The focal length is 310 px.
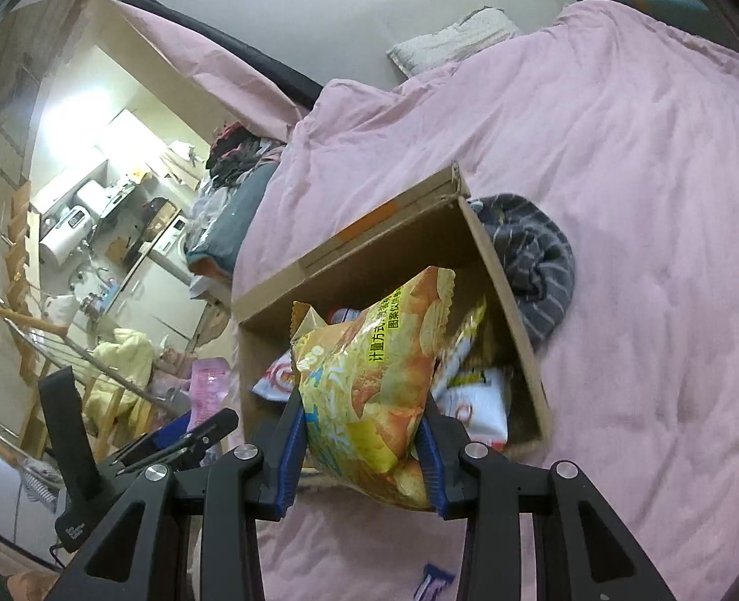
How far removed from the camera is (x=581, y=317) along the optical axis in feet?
0.80

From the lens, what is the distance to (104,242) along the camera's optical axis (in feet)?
7.23

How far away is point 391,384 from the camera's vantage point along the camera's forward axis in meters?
0.09

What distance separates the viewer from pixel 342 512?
270mm

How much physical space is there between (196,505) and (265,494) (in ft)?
0.07

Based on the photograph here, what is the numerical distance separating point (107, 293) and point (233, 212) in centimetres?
228.4

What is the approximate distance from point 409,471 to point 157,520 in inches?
2.91

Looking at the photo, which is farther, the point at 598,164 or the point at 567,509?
the point at 598,164

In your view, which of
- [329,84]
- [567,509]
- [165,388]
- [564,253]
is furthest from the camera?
[165,388]

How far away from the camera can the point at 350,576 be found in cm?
21.4

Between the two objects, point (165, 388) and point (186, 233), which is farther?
point (165, 388)

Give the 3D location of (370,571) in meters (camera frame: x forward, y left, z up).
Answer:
(0.209, -0.003, -0.253)

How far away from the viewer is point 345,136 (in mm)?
853

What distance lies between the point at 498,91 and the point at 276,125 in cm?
73.0

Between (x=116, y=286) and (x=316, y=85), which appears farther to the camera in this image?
(x=116, y=286)

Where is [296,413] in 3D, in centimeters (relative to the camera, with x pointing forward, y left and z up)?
(9.5, 2.4, -3.7)

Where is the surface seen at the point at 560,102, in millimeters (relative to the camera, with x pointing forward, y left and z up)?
(417, -362, 377)

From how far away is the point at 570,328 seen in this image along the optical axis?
0.807 feet

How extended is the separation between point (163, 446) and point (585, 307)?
0.41 meters

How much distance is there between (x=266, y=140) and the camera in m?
0.93

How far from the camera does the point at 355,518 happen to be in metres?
0.26

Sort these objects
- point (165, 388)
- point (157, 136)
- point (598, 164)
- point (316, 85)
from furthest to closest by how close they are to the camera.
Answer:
point (157, 136) > point (165, 388) > point (316, 85) > point (598, 164)

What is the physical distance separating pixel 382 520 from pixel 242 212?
67.6cm
